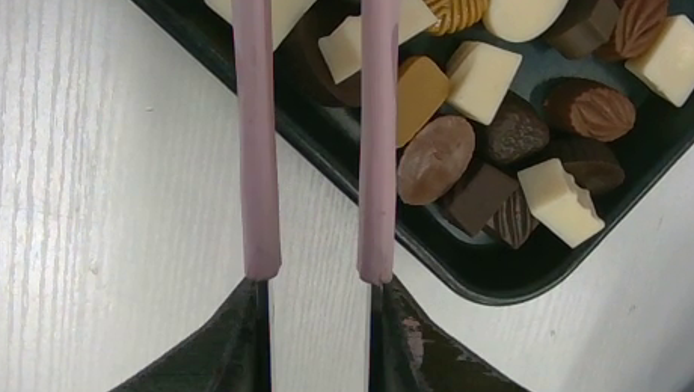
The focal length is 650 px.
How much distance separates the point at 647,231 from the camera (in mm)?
303

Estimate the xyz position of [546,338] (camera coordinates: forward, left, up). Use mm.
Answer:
(305, -93, -66)

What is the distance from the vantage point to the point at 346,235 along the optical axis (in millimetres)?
258

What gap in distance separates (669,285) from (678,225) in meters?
0.03

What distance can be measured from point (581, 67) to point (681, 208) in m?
0.09

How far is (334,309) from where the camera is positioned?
0.875 feet

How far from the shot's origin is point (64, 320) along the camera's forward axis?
0.23m

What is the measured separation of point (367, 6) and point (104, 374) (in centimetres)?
19.6

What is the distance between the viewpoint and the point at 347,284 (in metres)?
0.27

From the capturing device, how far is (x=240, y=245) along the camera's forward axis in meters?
0.25

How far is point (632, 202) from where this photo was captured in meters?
0.26

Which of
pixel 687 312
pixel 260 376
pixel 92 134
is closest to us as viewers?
pixel 260 376

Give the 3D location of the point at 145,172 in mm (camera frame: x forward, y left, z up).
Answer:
(228, 71, 8)

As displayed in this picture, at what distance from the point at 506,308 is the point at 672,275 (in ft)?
0.29

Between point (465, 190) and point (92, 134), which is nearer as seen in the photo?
point (92, 134)

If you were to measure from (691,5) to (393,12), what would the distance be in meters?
0.22

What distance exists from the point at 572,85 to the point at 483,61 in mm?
53

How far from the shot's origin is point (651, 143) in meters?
0.27

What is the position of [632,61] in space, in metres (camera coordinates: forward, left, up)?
(0.259, -0.112, 0.053)

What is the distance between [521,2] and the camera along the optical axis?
0.23 meters

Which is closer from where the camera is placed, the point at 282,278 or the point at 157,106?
the point at 157,106

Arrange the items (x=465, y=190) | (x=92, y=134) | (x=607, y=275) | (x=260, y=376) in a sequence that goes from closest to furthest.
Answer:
(x=260, y=376) → (x=92, y=134) → (x=465, y=190) → (x=607, y=275)

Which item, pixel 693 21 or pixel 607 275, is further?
pixel 607 275
